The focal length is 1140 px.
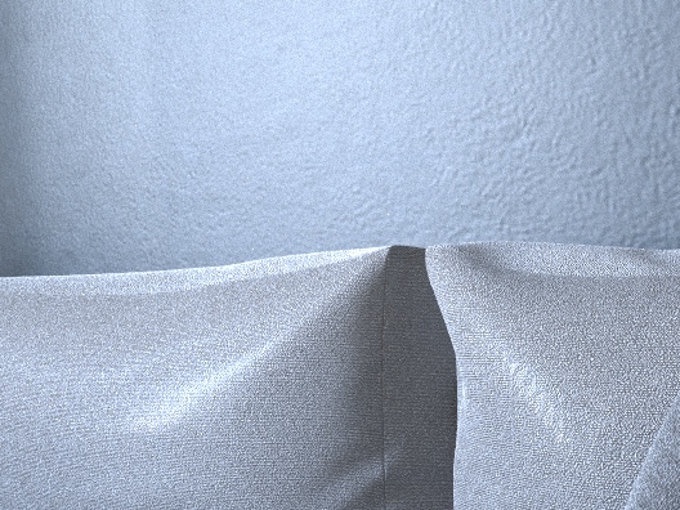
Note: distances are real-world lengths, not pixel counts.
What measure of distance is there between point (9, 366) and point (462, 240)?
0.61 metres

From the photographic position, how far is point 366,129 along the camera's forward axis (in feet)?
5.05

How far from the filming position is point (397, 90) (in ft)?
4.92

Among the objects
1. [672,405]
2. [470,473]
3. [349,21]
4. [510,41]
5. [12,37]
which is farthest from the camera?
[12,37]

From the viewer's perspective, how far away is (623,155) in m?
1.30

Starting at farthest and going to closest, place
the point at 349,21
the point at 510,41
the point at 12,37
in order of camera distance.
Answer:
the point at 12,37 → the point at 349,21 → the point at 510,41

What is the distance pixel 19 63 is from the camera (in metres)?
2.06

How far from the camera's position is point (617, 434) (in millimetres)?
884

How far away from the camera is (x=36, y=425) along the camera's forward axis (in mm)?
1411

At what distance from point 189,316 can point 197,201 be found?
0.50 meters

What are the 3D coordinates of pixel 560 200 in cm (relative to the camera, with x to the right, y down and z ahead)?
(26, -7, 136)

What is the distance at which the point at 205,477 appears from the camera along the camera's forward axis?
48.0 inches

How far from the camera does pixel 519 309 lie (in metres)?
1.00

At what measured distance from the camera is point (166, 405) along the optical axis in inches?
49.6

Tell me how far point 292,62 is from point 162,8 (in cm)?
30

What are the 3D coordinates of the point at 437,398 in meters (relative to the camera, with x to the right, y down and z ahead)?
(0.10, 0.15, 1.17)

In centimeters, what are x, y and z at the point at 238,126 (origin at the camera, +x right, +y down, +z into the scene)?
(-15, -19, 170)

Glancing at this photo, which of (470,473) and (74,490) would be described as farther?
(74,490)

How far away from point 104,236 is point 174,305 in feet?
2.07

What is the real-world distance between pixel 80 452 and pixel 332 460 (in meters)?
0.35

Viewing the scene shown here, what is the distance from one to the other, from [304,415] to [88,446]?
314 mm

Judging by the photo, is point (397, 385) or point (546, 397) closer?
point (546, 397)

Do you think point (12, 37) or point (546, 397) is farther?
point (12, 37)
